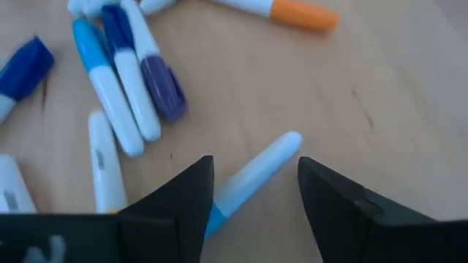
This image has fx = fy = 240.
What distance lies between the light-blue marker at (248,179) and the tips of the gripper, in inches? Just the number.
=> 0.3
